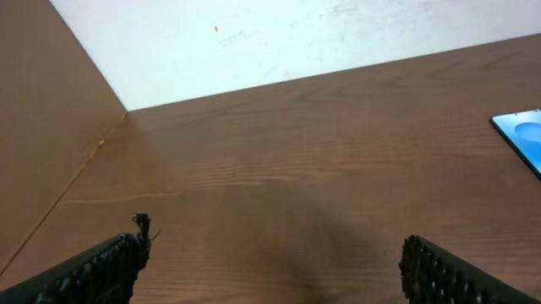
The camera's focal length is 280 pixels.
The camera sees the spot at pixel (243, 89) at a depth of 0.754 m.
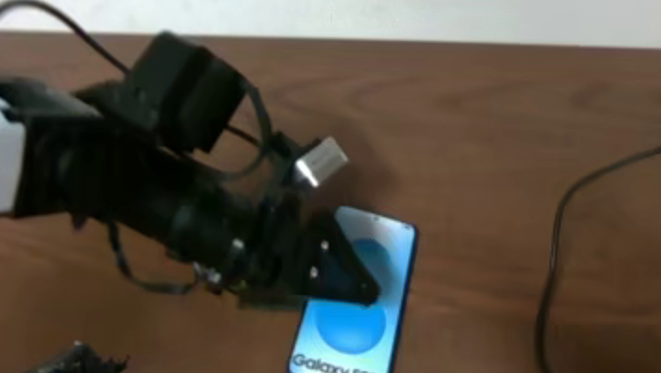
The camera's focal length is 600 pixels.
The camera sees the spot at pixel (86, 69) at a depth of 0.783 m.
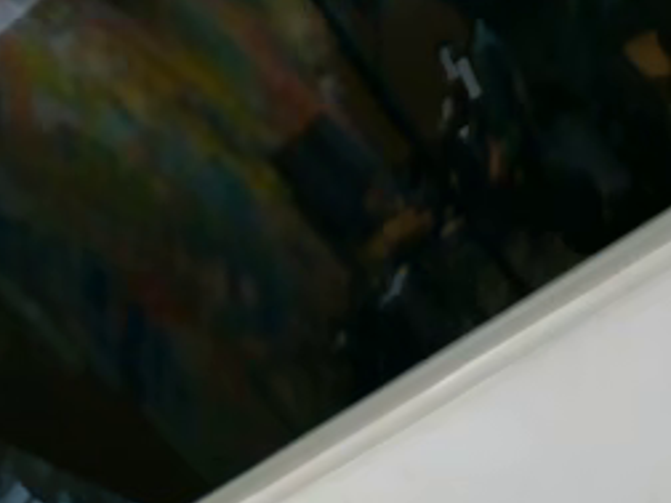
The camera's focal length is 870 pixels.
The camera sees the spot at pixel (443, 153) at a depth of 0.751 m.
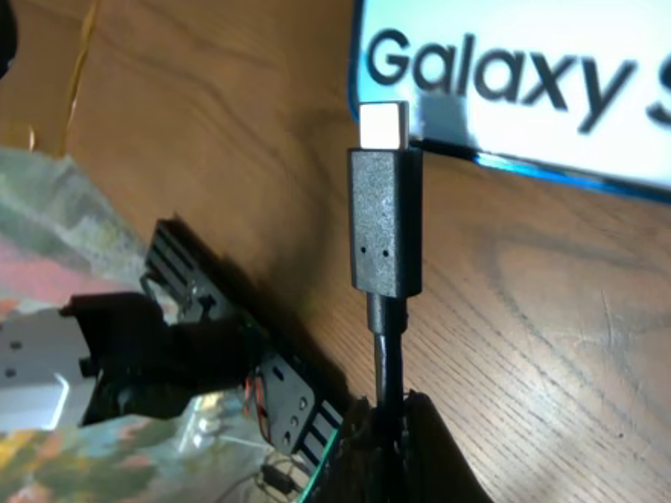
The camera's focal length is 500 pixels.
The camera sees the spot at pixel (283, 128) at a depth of 0.449 m.
